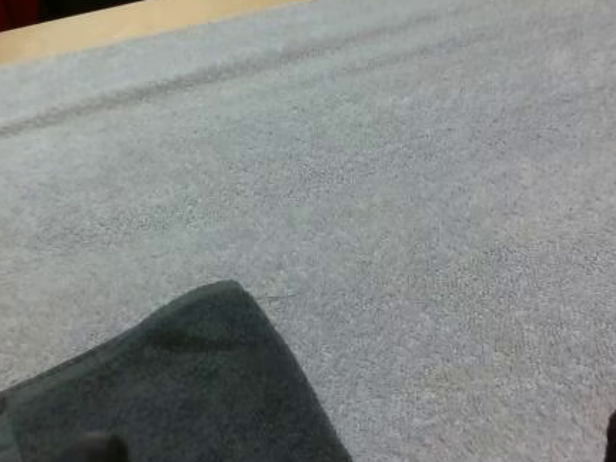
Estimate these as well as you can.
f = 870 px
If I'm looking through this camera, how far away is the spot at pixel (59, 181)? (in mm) Approx. 529 millimetres
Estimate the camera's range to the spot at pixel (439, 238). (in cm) Approx. 44.9 centimetres
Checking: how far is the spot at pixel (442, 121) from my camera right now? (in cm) Approx. 51.8 centimetres
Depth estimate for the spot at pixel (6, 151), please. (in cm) Approx. 55.8 centimetres
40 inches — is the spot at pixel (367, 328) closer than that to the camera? Yes
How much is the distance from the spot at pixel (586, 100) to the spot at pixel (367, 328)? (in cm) Approx. 21.0 centimetres
